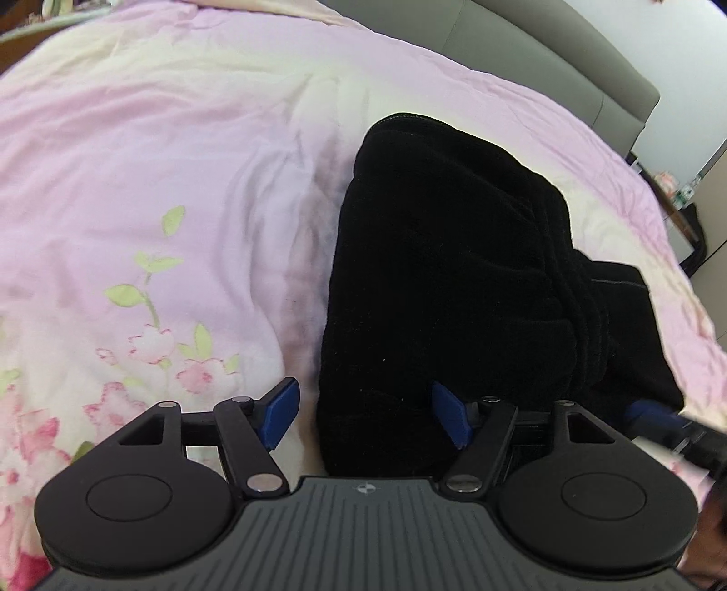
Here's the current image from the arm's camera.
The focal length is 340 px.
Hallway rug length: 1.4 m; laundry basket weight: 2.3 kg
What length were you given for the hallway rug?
The hallway rug's length was given as 1.4 m.
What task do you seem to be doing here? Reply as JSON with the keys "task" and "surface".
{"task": "folding or handling a dark piece of fabric, possibly clothing", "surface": "bed"}
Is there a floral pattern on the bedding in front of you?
Yes, the bedding has a floral pattern.
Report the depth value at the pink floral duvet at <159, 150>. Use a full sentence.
The camera is separated from the pink floral duvet at <159, 150> by 235 mm.
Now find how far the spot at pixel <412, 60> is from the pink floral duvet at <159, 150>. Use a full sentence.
The pink floral duvet at <159, 150> and the spot at pixel <412, 60> are 550 mm apart.
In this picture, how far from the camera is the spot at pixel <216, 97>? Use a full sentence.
The camera's distance to the spot at pixel <216, 97> comes out to 298 mm.
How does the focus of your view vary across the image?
The dark fabric in the middle is fairly sharp, while the far background and the right edge look blurred.
